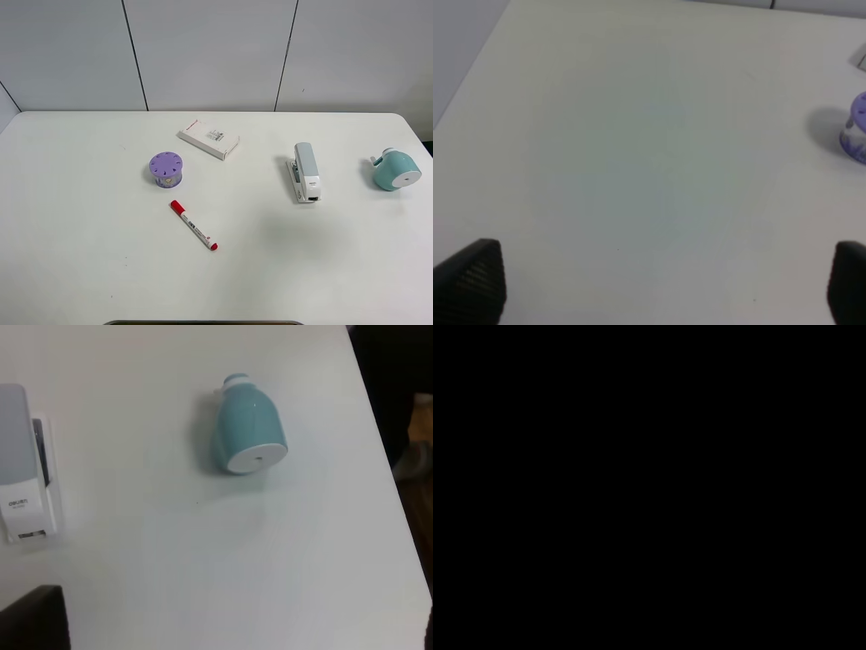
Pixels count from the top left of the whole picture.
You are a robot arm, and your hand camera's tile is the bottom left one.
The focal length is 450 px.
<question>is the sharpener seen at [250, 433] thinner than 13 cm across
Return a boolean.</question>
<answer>True</answer>
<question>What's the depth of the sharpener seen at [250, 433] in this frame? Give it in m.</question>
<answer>The camera is 0.400 m from the sharpener seen at [250, 433].</answer>
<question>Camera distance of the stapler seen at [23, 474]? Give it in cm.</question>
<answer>39.0 cm or so.</answer>
